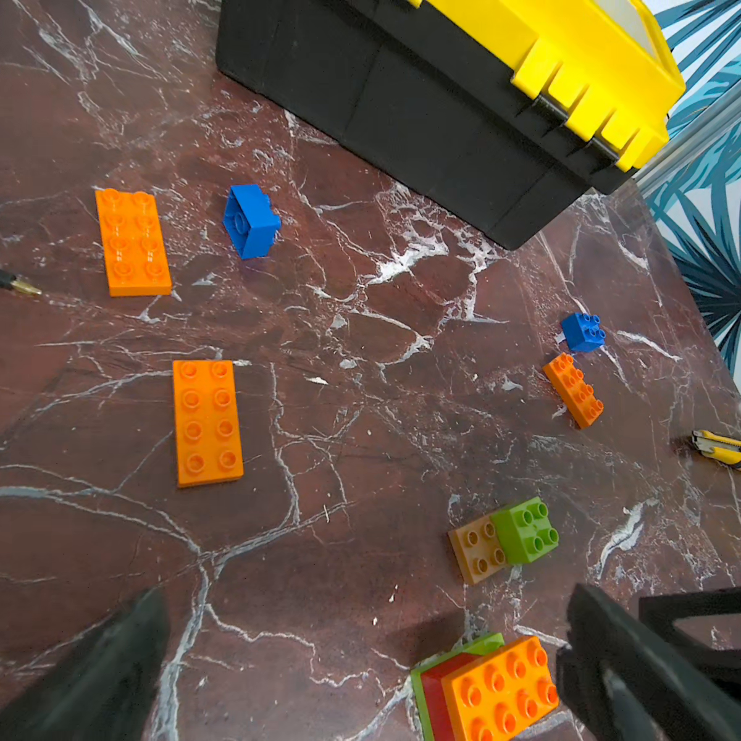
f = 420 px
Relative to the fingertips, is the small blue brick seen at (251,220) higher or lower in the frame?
Higher.
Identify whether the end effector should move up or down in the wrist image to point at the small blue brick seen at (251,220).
Up.
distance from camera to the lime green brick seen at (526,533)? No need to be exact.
27cm.
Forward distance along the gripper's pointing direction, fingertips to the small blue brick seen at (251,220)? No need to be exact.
21cm.
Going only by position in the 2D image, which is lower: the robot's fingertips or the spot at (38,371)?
The robot's fingertips.
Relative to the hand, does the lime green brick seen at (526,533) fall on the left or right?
Right.
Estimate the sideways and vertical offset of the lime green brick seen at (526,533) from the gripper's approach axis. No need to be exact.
10cm to the right, 12cm down.
